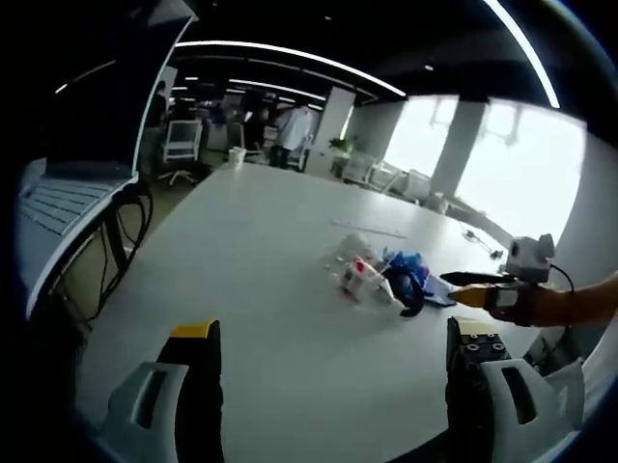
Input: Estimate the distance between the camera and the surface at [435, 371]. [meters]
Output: 0.23
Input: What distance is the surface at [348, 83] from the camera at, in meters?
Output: 4.08
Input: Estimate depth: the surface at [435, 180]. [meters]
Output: 2.98
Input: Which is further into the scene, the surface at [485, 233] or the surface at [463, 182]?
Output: surface at [463, 182]
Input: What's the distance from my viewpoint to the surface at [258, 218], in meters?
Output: 0.50
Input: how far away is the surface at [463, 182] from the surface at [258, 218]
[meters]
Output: 2.99
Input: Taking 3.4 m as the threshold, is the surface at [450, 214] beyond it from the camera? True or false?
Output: false
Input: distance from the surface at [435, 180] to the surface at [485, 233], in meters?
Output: 1.67
